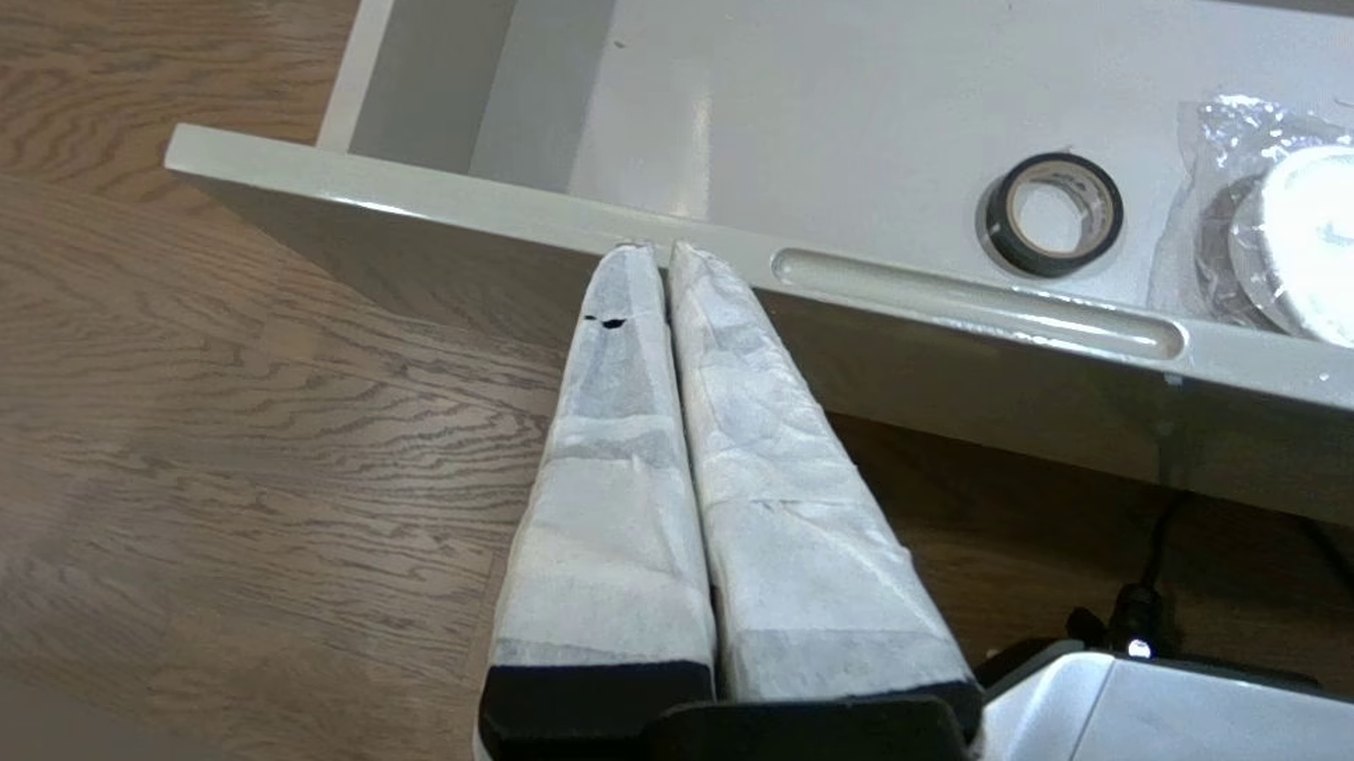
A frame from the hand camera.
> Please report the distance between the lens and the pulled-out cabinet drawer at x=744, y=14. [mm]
541 mm
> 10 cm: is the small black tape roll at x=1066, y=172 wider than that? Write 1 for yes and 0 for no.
0
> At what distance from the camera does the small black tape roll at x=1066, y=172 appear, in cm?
48.8 cm
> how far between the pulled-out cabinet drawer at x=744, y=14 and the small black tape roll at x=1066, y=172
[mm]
202 mm
